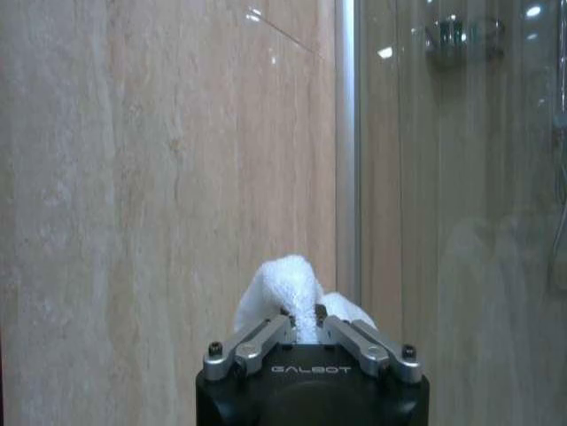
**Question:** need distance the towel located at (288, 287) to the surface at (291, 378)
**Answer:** around 7 cm

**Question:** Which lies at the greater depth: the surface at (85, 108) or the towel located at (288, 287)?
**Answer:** the surface at (85, 108)

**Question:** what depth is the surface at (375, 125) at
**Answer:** around 57 cm

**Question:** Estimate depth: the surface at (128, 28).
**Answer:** around 31 cm

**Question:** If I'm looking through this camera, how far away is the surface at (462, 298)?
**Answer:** around 49 cm

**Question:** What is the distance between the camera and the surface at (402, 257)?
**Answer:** around 55 cm

